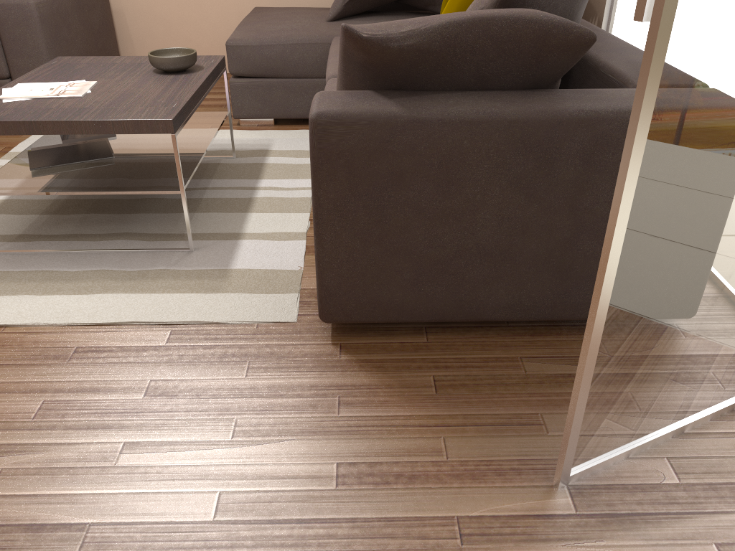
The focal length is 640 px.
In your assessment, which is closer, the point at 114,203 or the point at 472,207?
the point at 472,207

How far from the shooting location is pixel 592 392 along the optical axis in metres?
1.45

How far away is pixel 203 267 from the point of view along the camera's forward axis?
2500 mm

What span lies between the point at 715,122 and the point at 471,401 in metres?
0.98

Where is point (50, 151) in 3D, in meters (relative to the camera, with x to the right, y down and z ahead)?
(-1.41, -0.55, 2.84)

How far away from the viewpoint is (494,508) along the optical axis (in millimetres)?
1522

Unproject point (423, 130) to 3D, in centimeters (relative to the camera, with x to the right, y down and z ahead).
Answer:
(15, -40, 175)

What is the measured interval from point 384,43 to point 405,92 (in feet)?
0.71

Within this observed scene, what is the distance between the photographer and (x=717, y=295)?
1.50 metres

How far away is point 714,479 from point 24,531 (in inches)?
65.7

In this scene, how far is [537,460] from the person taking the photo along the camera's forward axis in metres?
1.65

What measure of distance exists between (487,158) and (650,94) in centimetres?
72

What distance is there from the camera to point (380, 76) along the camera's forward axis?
6.18 ft

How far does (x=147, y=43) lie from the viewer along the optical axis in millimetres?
5190

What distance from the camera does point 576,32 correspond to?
1.73 metres

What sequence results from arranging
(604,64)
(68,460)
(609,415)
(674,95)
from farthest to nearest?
(604,64)
(68,460)
(609,415)
(674,95)

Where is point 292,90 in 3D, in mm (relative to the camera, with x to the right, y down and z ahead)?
(-466, -1152, 3950)

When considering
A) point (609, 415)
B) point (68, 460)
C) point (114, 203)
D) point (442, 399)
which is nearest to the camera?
point (609, 415)

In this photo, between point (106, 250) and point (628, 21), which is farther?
point (628, 21)

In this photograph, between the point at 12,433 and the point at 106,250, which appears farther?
the point at 106,250

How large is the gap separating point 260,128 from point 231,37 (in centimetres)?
56

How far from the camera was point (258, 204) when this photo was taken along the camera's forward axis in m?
3.04

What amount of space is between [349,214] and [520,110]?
1.84 feet
